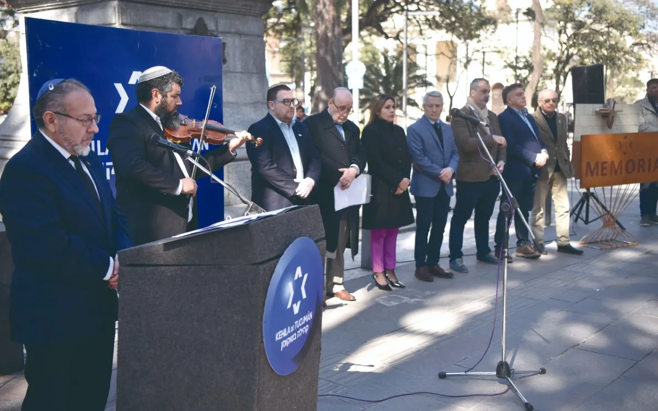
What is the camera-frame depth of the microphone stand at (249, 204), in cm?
342.0
